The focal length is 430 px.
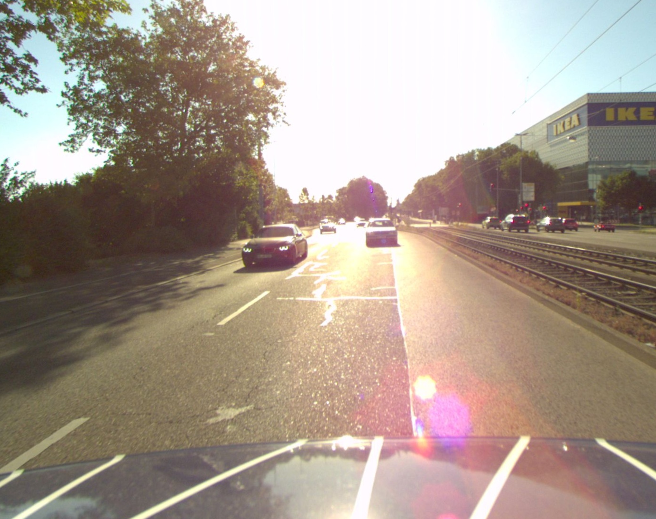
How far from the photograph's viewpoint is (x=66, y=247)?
15070mm

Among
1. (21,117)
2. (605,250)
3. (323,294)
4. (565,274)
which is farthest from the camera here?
(605,250)

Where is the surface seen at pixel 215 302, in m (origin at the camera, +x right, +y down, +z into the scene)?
(-2.36, 0.89, 9.89)

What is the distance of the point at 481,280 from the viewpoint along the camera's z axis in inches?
402

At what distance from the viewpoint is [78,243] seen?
15619 mm

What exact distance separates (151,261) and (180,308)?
11621 millimetres

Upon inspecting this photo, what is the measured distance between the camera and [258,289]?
36.6ft

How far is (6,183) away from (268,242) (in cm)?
773

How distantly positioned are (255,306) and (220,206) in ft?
62.3

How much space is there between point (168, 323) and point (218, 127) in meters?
22.5

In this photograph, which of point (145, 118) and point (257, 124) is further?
point (257, 124)

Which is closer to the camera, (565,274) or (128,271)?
(565,274)

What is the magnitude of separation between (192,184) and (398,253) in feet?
43.0

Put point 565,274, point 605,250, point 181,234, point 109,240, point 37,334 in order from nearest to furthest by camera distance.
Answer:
point 37,334, point 565,274, point 605,250, point 181,234, point 109,240

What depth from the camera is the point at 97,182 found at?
30455 millimetres

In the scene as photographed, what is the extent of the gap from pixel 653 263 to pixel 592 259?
300 cm

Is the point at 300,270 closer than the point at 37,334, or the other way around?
the point at 37,334

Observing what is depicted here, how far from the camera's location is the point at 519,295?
25.9 ft

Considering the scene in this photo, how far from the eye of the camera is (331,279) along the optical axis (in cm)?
1195

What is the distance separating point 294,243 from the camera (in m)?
16.1

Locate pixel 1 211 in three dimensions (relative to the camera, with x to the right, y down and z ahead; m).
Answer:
(-9.12, -1.44, 13.46)

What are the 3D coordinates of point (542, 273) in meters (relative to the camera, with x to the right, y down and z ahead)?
(6.64, 0.43, 12.63)

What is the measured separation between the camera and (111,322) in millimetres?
8385
